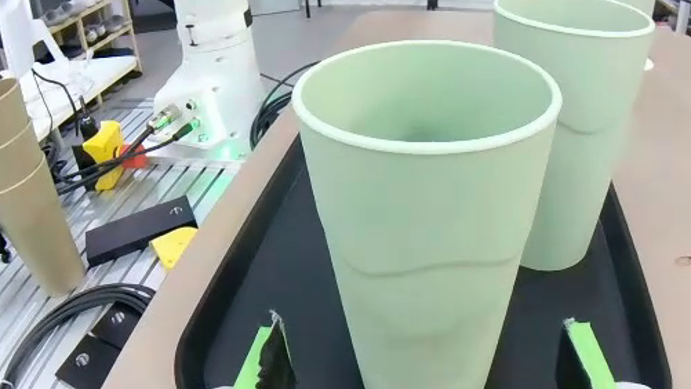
Question: I need the width of the cup at column 417, row 208.
Answer: A grasp on the cup at column 417, row 208 requires a jaw opening of about 7.1 cm.

Question: Let me know the depth of the cup at column 417, row 208.
Answer: The cup at column 417, row 208 sits 13.6 cm from the camera.

